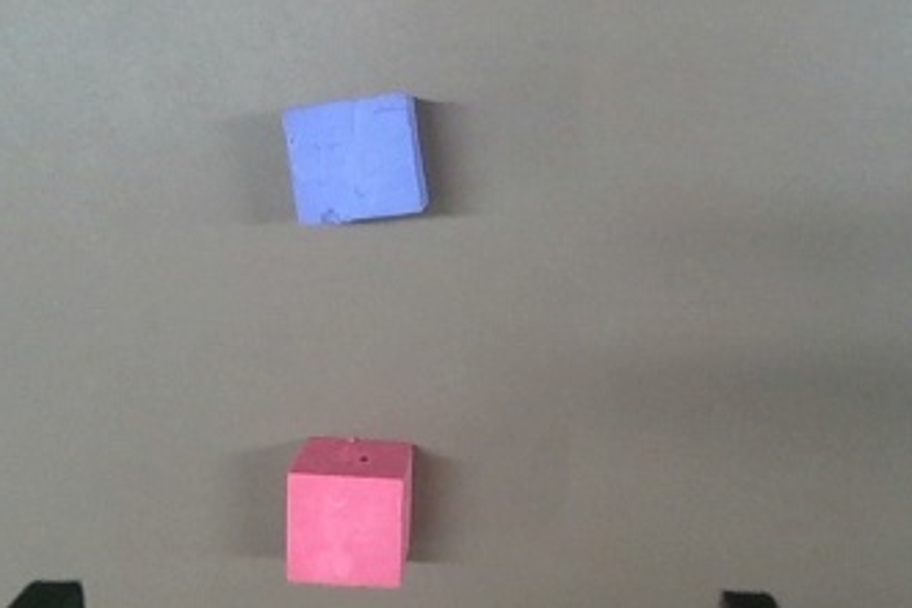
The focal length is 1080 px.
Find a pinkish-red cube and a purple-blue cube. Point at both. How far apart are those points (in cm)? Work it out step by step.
Pinkish-red cube: pixel (346, 482), depth ≈ 54.8 cm
Purple-blue cube: pixel (355, 150), depth ≈ 52.6 cm
Gap across the image ≈ 16.8 cm
Depth gap = 54.8 − 52.6 = 2.2 cm
Total distance = √(gap across the image² + depth gap²) = √(16.8² + 2.2²) = 16.9 cm
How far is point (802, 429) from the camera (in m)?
0.599
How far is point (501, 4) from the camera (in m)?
0.574
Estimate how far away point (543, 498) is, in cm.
60.7
